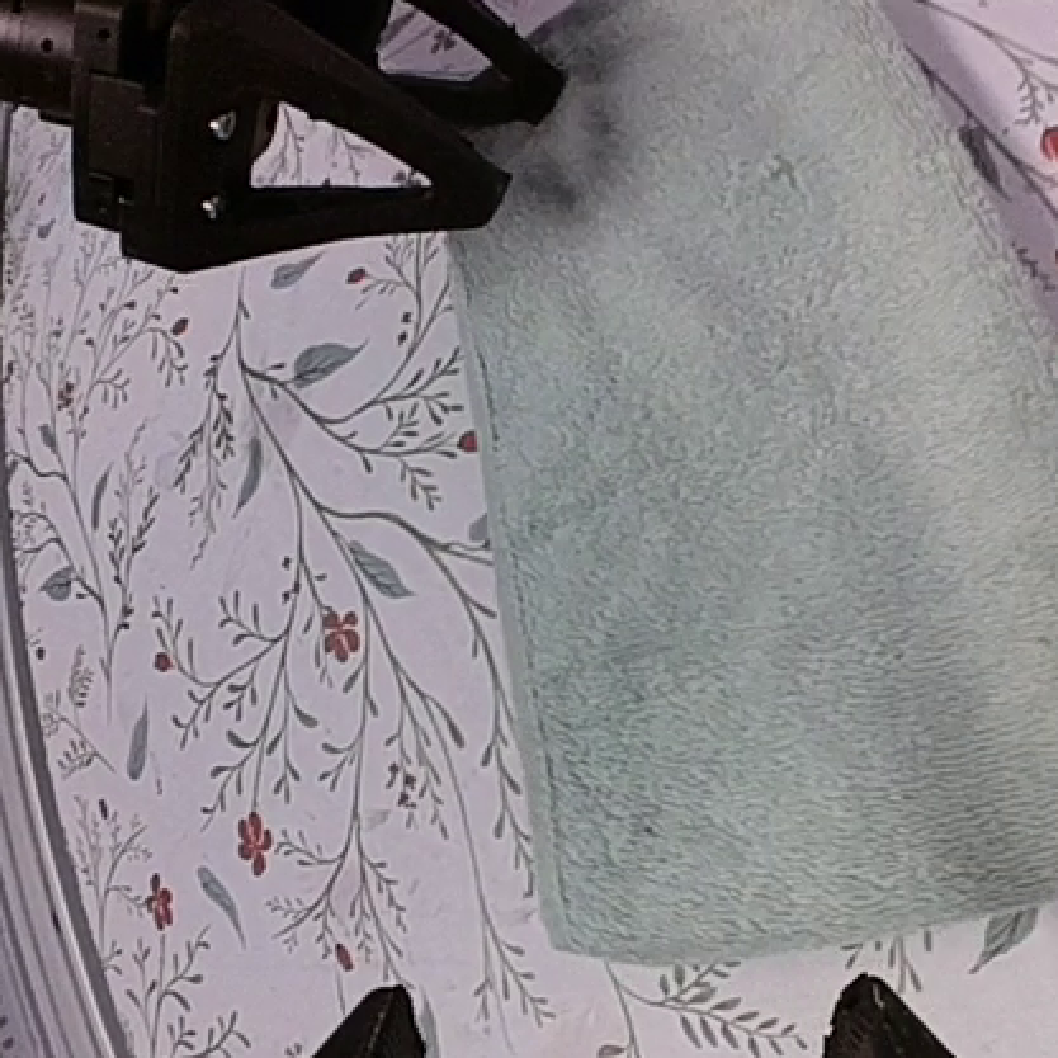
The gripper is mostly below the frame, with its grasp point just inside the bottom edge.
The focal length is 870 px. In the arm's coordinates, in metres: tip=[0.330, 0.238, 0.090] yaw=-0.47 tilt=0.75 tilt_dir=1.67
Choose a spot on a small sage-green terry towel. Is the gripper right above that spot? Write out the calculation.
Small sage-green terry towel: pixel (843, 696)
Going straight down, the gripper lands at: (791, 907)
Offset right in the picture ≈ 0.010 m
Offset up in the picture ≈ 0.041 m
Picture right, in the arm's axes = (cos(yaw), sin(yaw)) = (cos(-0.47), sin(-0.47)) = (0.892, -0.453)
Picture up, in the arm's axes = (-sin(yaw), cos(yaw)) = (0.453, 0.892)
Move = offset right × picture right + offset up × picture up = 0.010 × (0.892, -0.453) + 0.041 × (0.453, 0.892) = (0.027, 0.032) m
Target = tip + move = (0.330, 0.238) + (0.027, 0.032) = (0.357, 0.270) m
Length of the move = √(0.027² + 0.032²) = 0.042 m
Lined up (within 0.02 m)? 0.042 ≥ 0.02, so no
